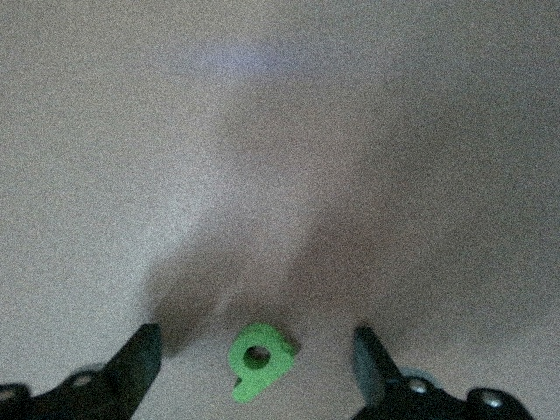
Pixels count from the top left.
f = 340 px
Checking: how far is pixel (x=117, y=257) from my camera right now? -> 146 mm
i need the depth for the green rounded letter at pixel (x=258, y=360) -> 145 mm
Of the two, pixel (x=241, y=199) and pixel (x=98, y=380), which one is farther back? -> Pixel (x=241, y=199)
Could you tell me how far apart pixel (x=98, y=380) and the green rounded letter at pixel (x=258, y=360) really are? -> 62 mm
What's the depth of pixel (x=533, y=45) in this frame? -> 120 mm
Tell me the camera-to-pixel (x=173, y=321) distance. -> 149 mm
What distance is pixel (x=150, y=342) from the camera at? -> 140 mm
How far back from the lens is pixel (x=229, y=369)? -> 151 mm
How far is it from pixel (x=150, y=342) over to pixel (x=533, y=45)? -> 185 mm
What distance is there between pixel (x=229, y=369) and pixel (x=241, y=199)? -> 77 mm
